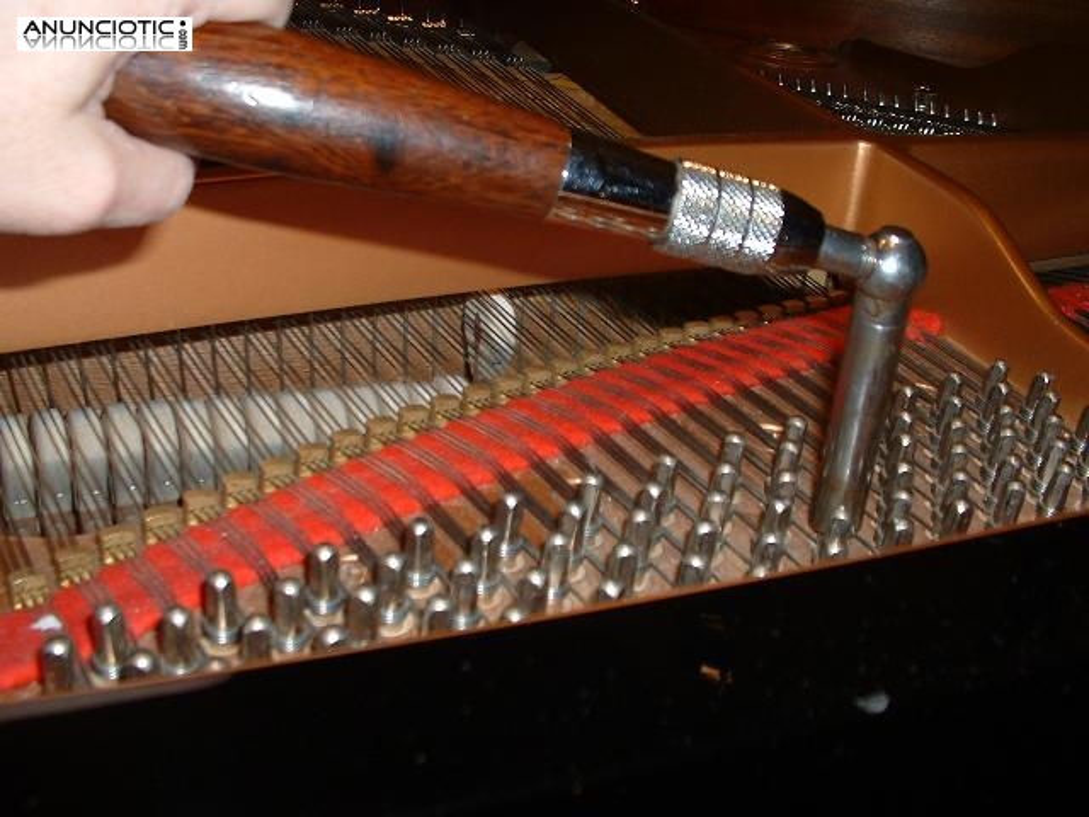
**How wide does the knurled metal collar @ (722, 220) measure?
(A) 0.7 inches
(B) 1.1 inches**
(B)

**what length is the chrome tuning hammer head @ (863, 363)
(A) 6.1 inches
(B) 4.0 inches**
(B)

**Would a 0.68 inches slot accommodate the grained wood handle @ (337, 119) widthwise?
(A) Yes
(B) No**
(B)

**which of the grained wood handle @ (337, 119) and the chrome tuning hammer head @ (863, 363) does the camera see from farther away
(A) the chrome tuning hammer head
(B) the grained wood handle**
(A)

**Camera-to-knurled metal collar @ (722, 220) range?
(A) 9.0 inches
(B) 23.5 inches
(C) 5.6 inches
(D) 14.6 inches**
(B)

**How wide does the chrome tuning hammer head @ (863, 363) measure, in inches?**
0.7 inches.

